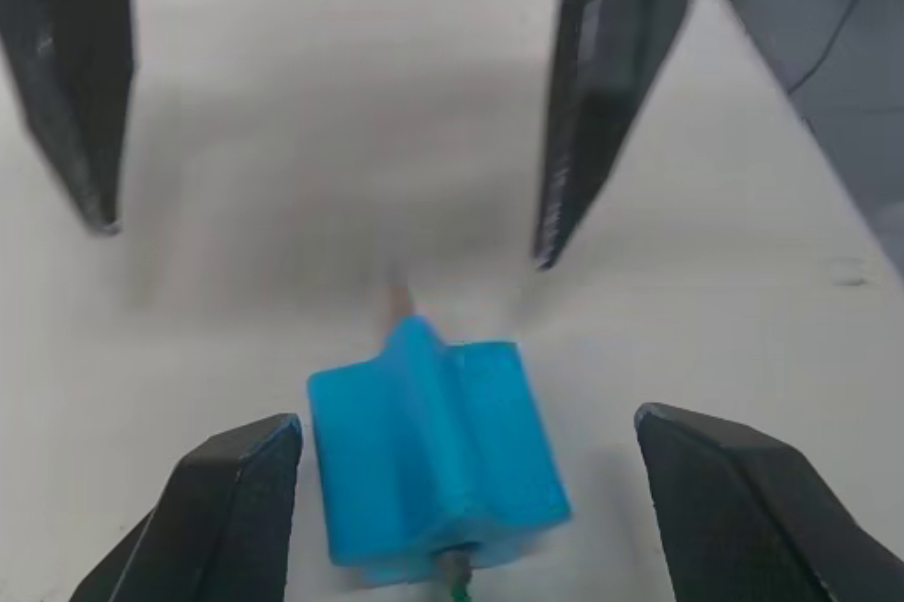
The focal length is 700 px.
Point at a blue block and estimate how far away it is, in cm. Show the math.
Pixel: (429, 436)
Edge pixels: (408, 319), (452, 546)
Apparent size = sqrt((452 - 408)^2 + (546 - 319)^2) = 231 px
Physical size ≈ 3.2 cm
Distance from the camera = focal length * physical size / apparent size = 700 * 3.2 / 231 = 9.7 cm
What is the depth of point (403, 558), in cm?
9.7
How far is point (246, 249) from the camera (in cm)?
13.9
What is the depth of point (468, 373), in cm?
10.4
